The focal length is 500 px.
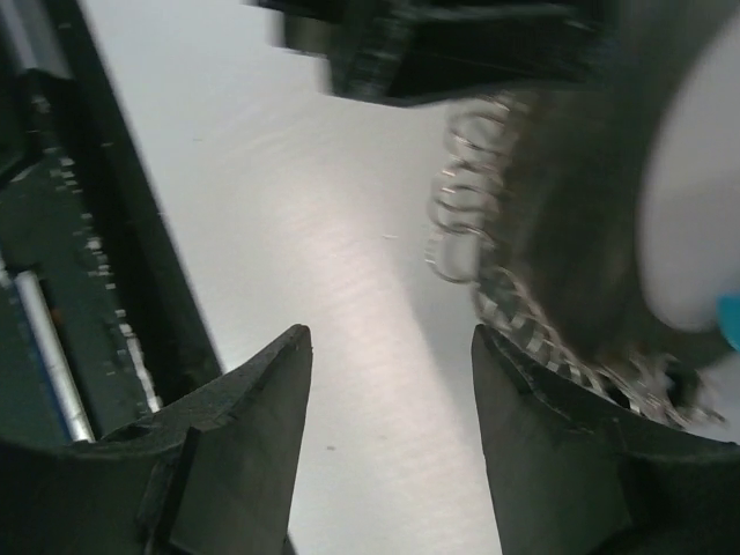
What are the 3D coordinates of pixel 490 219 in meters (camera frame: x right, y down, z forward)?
(0.043, -0.021, 0.175)

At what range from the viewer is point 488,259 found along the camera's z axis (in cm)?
17.6

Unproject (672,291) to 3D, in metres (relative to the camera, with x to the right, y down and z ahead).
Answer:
(0.098, 0.005, 0.155)

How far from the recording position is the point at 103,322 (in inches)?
9.63

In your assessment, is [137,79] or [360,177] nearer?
[360,177]

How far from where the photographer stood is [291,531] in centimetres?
21.4

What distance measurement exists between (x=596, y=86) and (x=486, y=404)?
0.368ft

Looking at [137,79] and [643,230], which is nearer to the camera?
[643,230]

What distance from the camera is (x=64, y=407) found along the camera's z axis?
25.5 cm

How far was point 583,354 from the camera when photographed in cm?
16.6

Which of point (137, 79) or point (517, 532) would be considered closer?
point (517, 532)

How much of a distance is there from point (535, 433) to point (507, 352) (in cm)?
3.5

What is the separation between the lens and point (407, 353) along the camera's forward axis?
190 mm

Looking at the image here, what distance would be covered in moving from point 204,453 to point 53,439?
9.61 inches

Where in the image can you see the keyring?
(572,232)

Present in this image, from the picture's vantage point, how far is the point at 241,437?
0.081 meters

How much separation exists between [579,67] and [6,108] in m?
0.263

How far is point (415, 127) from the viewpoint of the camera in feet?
0.605
